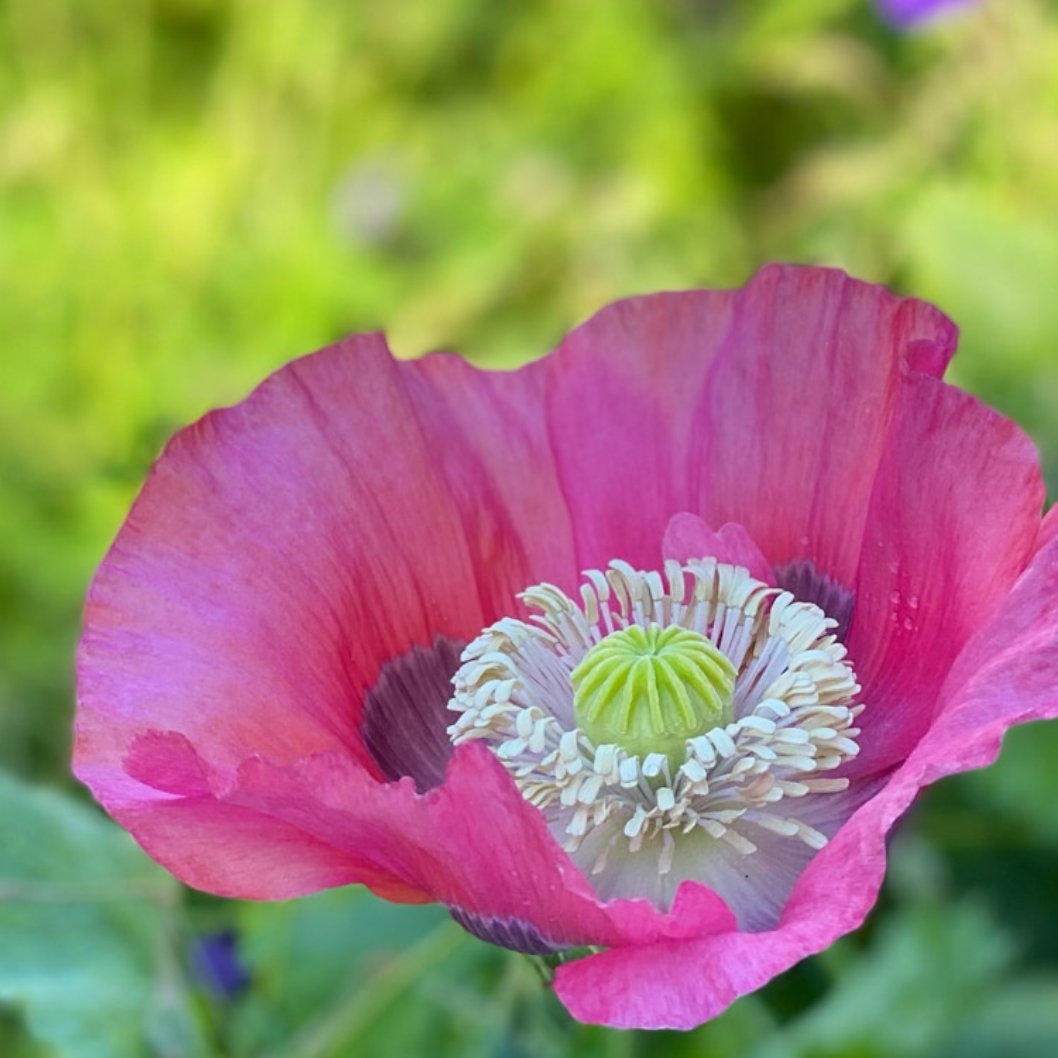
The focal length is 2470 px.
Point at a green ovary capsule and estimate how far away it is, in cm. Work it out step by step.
Location: (652, 690)
Edge pixels: (573, 698), (734, 680)
Span in pixels = sqrt((734 - 573)^2 + (698 - 680)^2) = 162 px
Actual span ≈ 1.6 cm
Distance = focal length * actual span / span in pixels = 2470 * 1.6 / 162 = 24.4 cm
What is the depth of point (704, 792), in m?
0.246
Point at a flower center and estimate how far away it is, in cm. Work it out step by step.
Location: (663, 714)
Edge pixels: (452, 697), (858, 731)
Span in pixels = sqrt((858 - 452)^2 + (731 - 697)^2) = 407 px
Actual span ≈ 4.2 cm
Distance = focal length * actual span / span in pixels = 2470 * 4.2 / 407 = 25.5 cm
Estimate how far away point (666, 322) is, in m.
0.263
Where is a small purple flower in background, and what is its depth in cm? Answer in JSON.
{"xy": [219, 965], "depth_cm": 30.4}
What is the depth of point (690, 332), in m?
0.263
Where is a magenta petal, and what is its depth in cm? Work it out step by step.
Location: (312, 557)
Edge pixels: (75, 748), (540, 384)
Span in pixels = sqrt((540 - 75)^2 + (748 - 384)^2) = 591 px
Actual span ≈ 5.9 cm
Distance = focal length * actual span / span in pixels = 2470 * 5.9 / 591 = 24.7 cm
